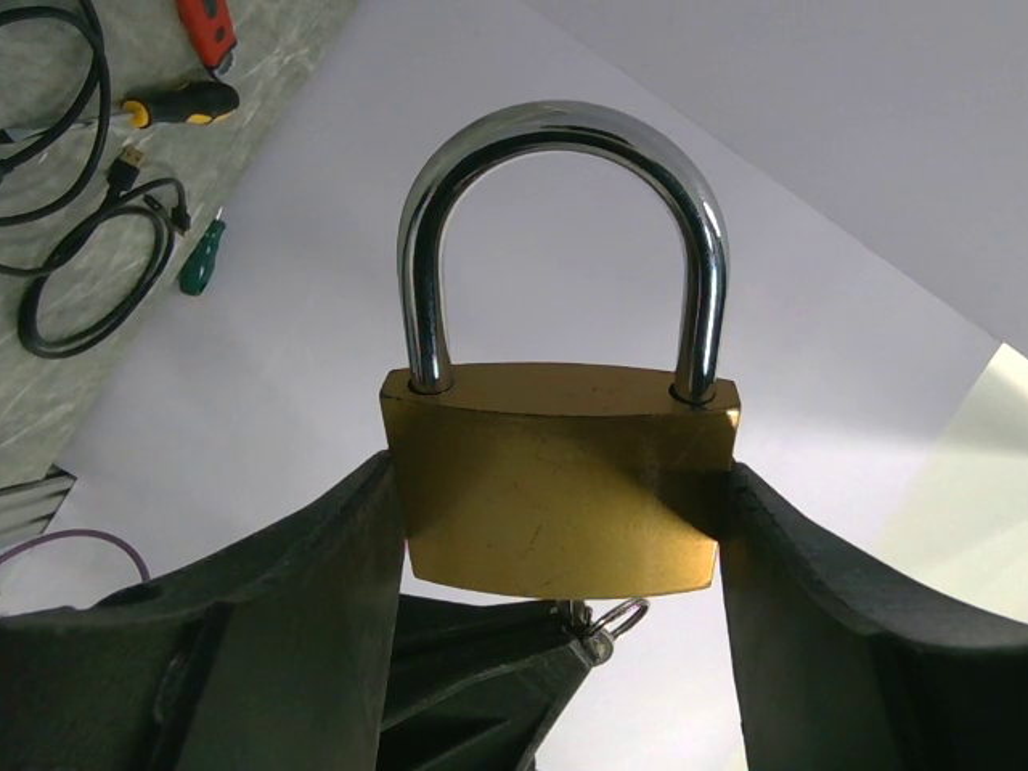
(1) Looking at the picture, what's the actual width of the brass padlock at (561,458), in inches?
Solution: about 2.2 in
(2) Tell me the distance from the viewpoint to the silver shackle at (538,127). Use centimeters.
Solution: about 10.4 cm
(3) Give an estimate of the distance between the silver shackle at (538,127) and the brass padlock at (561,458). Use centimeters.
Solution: about 5.8 cm
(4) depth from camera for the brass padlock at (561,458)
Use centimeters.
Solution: about 12.9 cm
